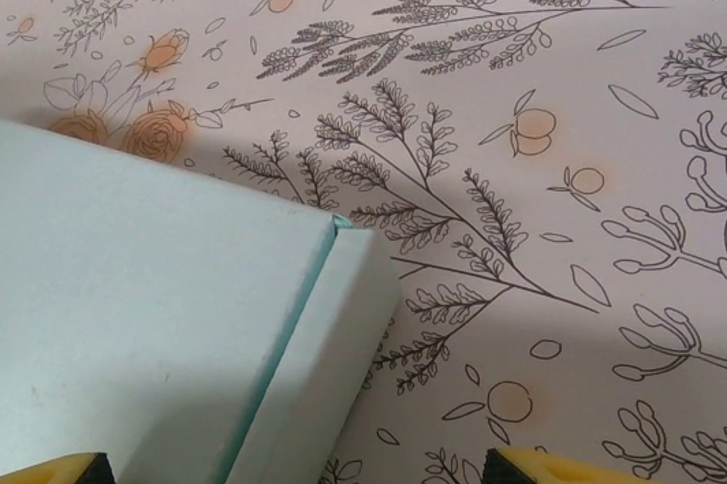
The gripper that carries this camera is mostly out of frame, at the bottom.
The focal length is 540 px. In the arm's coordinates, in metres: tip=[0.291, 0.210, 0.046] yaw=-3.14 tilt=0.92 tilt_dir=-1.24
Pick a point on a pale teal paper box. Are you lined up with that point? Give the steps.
Pale teal paper box: pixel (63, 297)
Going straight down, the gripper lands at: (314, 477)
Offset right in the image: about -0.051 m
Offset up in the image: about 0.038 m
Image right, in the arm's axes = (cos(yaw), sin(yaw)) = (cos(-3.14), sin(-3.14)) = (-1.000, -0.002)
Image up, in the arm's axes = (-sin(yaw), cos(yaw)) = (0.002, -1.000)
Move = offset right * image right + offset up * image up = -0.051 * (-1.000, -0.002) + 0.038 * (0.002, -1.000) = (0.051, -0.038) m
Goal = tip + move = (0.291, 0.210) + (0.051, -0.038) = (0.342, 0.172) m
Distance to move = sqrt(0.051^2 + (-0.038)^2) = 0.064 m
Lined up (within 0.02 m)? 0.064 >= 0.02, so no
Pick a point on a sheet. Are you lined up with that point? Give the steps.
Sheet: pixel (510, 108)
Going straight down, the gripper lands at: (314, 477)
Offset right in the image: about 0.048 m
Offset up in the image: about 0.089 m
Image right, in the arm's axes = (cos(yaw), sin(yaw)) = (cos(-3.14), sin(-3.14)) = (-1.000, -0.002)
Image up, in the arm's axes = (-sin(yaw), cos(yaw)) = (0.002, -1.000)
Move = offset right * image right + offset up * image up = 0.048 * (-1.000, -0.002) + 0.089 * (0.002, -1.000) = (-0.048, -0.089) m
Goal = tip + move = (0.291, 0.210) + (-0.048, -0.089) = (0.243, 0.121) m
Distance to move = sqrt((-0.048)^2 + (-0.089)^2) = 0.101 m
Lined up (within 0.02 m)? 0.101 >= 0.02, so no
